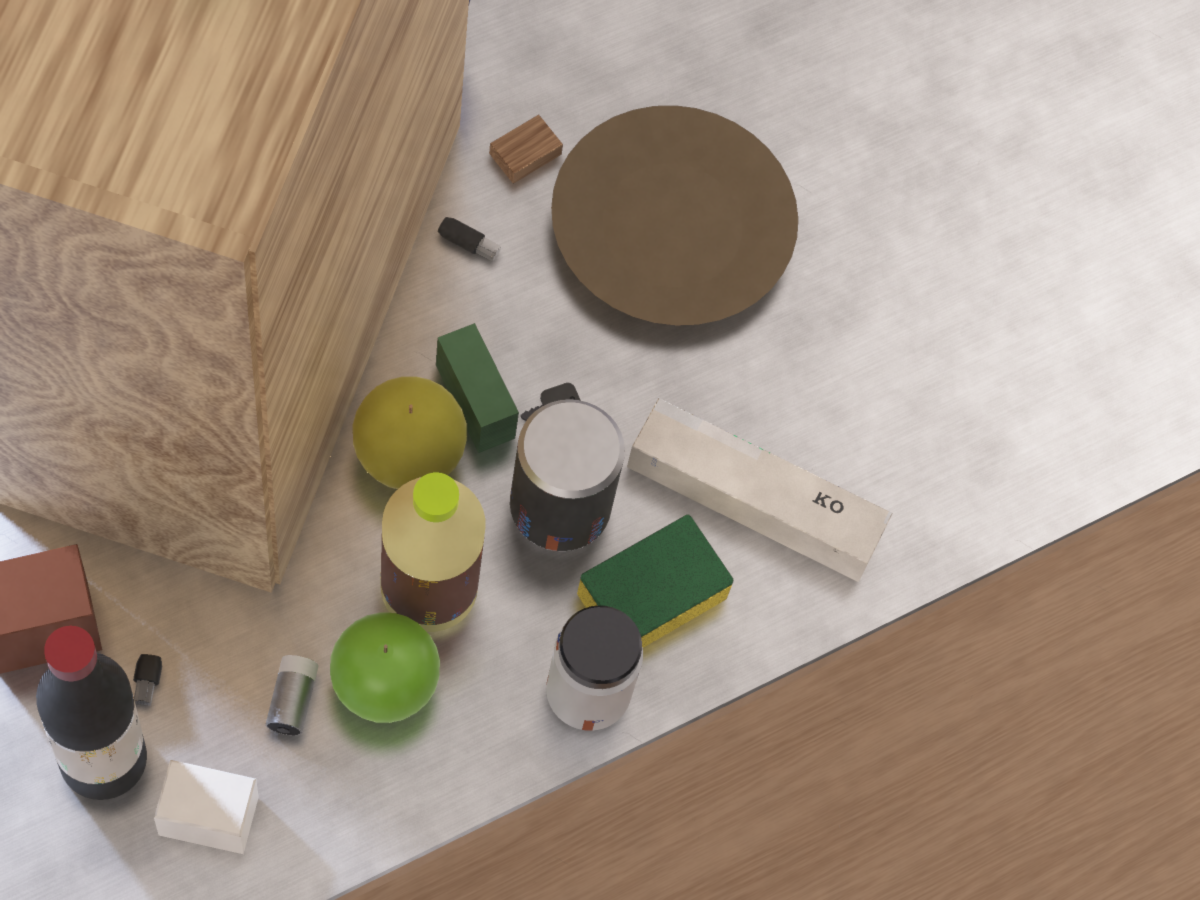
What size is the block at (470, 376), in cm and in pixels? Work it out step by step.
Real size ~ 8.7 cm
Opposite edges: (450, 333), (503, 442)
Size in pixels = sqrt((503 - 450)**2 + (442 - 333)**2) = 121 px
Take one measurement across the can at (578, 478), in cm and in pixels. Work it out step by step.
Real size ~ 7.1 cm
Opposite edges: (515, 463), (616, 487)
Size in pixels = sqrt((616 - 515)**2 + (487 - 463)**2) = 104 px
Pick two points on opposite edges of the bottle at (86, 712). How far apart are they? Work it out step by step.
Real size ~ 5.8 cm
Opposite edges: (44, 727), (133, 697)
Size in pixels = sqrt((133 - 44)**2 + (727 - 697)**2) = 94 px
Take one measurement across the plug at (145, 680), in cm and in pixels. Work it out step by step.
Real size ~ 3.5 cm
Opposite edges: (142, 704), (150, 655)
Size in pixels = sqrt((150 - 142)**2 + (704 - 655)**2) = 50 px
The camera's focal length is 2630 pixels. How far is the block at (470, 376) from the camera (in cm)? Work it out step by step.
Depth = focal length * real size / size in pixels = 2630 * 8.7 / 121 = 189.1 cm
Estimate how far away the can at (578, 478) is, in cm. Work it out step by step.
Depth = focal length * real size / size in pixels = 2630 * 7.1 / 104 = 179.5 cm
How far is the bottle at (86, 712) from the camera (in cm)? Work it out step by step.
Depth = focal length * real size / size in pixels = 2630 * 5.8 / 94 = 162.3 cm
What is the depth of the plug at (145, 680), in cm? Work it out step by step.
Depth = focal length * real size / size in pixels = 2630 * 3.5 / 50 = 184.1 cm
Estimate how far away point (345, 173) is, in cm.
158.9
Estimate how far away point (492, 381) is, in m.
1.887
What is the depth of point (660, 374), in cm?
195.3
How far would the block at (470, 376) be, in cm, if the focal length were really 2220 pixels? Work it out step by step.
Depth = focal length * real size / size in pixels = 2220 * 8.7 / 121 = 159.6 cm
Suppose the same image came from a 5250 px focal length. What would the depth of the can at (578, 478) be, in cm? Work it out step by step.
Depth = focal length * real size / size in pixels = 5250 * 7.1 / 104 = 358.4 cm
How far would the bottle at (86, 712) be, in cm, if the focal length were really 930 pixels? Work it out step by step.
Depth = focal length * real size / size in pixels = 930 * 5.8 / 94 = 57.4 cm
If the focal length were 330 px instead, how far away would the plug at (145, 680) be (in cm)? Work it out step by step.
Depth = focal length * real size / size in pixels = 330 * 3.5 / 50 = 23.1 cm
